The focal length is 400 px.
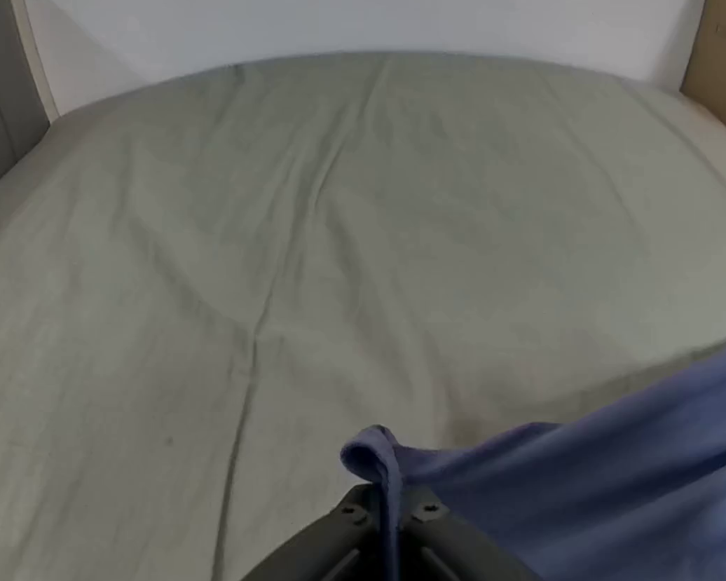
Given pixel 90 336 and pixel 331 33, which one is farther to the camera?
pixel 331 33

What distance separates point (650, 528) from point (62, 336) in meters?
0.372

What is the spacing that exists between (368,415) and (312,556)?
0.391 feet

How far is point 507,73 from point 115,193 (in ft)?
2.047

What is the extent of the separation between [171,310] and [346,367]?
124 millimetres

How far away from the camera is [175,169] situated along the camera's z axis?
37.9cm

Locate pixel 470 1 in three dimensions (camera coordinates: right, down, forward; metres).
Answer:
(0.203, -0.583, 0.648)

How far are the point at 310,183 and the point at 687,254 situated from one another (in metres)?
0.334

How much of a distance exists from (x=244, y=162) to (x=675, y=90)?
106.1 cm

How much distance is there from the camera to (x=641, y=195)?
1.079 feet

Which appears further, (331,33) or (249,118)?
(331,33)

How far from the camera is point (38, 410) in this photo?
0.622ft

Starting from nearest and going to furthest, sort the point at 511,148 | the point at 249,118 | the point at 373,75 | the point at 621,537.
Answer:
the point at 621,537
the point at 511,148
the point at 249,118
the point at 373,75

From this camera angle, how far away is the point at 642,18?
632mm

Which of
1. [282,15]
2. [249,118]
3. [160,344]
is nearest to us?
[160,344]

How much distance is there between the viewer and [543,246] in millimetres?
269

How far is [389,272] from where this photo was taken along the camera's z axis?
0.254 meters

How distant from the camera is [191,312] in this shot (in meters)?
0.238

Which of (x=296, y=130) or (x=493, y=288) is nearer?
(x=493, y=288)

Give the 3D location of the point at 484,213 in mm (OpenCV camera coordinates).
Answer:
(94, -61, 298)

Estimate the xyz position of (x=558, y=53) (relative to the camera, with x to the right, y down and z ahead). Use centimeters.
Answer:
(42.2, -53.8, 72.0)

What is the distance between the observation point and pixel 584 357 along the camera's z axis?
0.663 ft

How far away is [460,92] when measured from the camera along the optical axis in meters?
0.509
